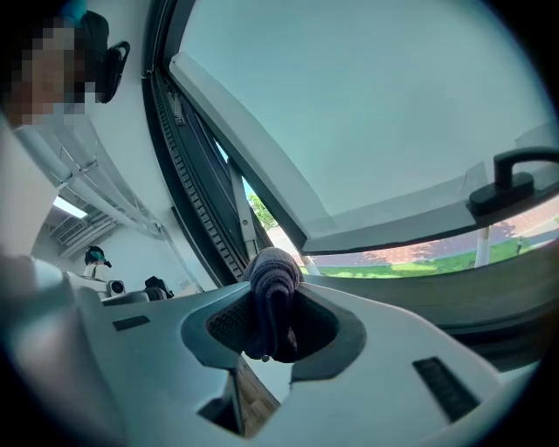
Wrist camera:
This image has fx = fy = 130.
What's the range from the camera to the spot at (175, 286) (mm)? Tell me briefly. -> 2659 mm.
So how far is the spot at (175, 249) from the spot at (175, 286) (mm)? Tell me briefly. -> roughly 1002 mm
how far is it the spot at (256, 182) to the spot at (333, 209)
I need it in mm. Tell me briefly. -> Roughly 177 mm in a straight line.
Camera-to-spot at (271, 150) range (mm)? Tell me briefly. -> Roughly 265 mm from the viewpoint.
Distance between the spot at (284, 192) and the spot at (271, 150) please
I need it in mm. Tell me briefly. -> I get 99 mm.
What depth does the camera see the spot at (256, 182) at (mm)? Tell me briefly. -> That's 292 mm.
